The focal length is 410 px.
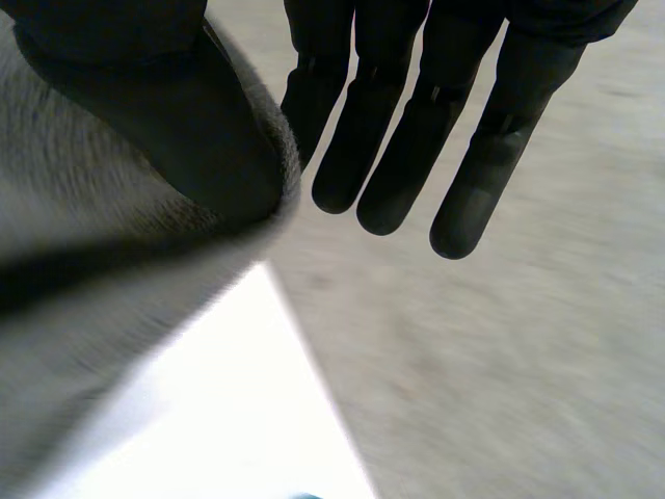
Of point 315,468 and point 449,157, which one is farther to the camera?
point 449,157

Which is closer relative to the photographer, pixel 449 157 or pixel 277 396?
pixel 277 396

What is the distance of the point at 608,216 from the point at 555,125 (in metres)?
0.14

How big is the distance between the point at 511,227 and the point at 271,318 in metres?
0.37

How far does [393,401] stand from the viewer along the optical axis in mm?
620

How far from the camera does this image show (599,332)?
0.54m

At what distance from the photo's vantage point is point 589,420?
0.54 m

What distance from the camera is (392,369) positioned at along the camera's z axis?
0.62m

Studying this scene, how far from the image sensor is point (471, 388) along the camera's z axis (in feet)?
1.93

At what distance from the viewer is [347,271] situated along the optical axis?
2.126ft

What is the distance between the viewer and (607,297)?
1.780 ft

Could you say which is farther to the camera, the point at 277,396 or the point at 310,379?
the point at 310,379

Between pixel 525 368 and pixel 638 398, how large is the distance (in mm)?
138

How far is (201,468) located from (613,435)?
52.4 centimetres

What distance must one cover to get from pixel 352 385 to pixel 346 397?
0.02 metres

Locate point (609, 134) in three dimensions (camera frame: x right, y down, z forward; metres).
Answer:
(0.380, -0.151, 0.548)

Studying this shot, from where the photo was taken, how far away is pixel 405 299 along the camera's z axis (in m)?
0.62

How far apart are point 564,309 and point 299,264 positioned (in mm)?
392

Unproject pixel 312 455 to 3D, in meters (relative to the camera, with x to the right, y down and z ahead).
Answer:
(-0.021, 0.262, 0.509)

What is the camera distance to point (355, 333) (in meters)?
0.64

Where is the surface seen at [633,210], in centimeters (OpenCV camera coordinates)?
(40.4, -4.7, 53.8)
